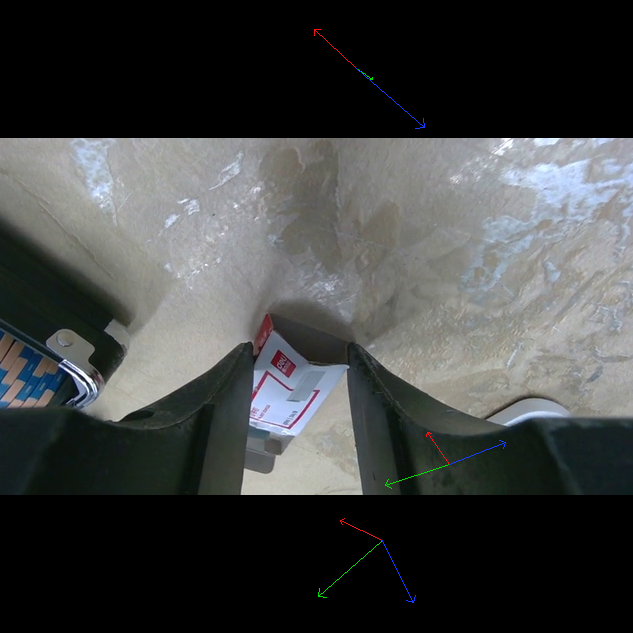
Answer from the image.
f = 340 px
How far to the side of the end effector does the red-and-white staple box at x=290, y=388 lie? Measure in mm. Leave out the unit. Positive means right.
-4

